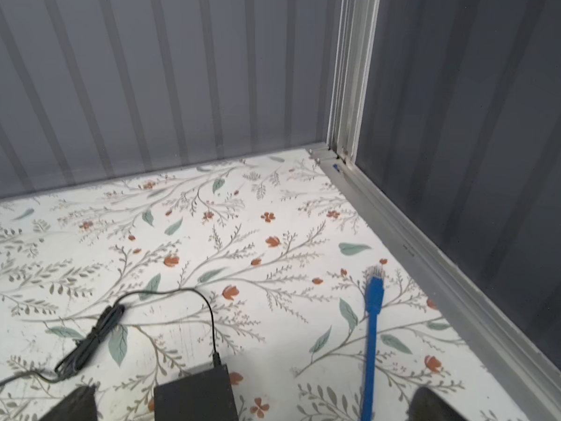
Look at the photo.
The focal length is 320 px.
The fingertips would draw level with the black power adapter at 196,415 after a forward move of 5.9 cm.
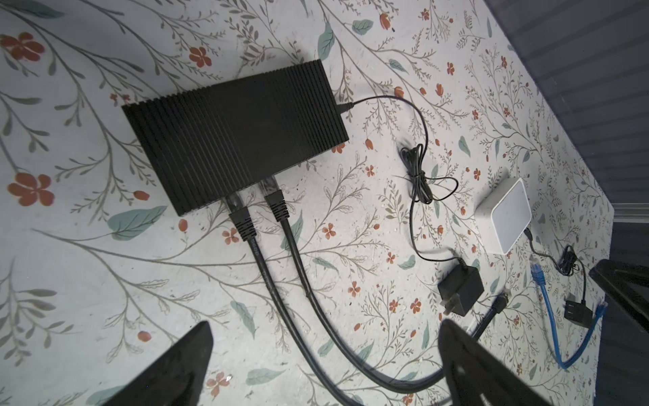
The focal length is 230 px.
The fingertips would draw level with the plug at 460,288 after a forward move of 13.7 cm.
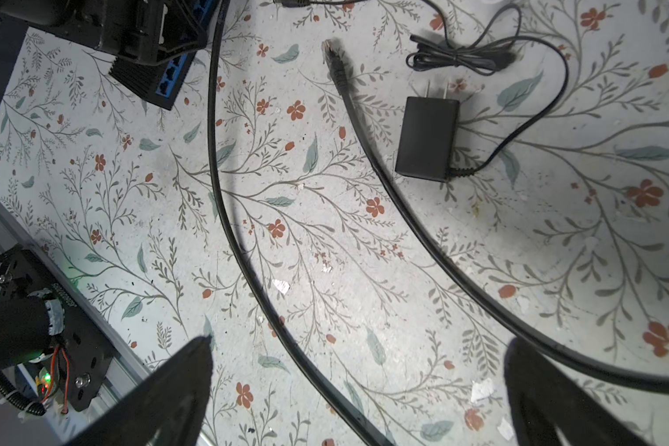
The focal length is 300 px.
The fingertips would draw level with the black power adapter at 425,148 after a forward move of 12.0 cm.
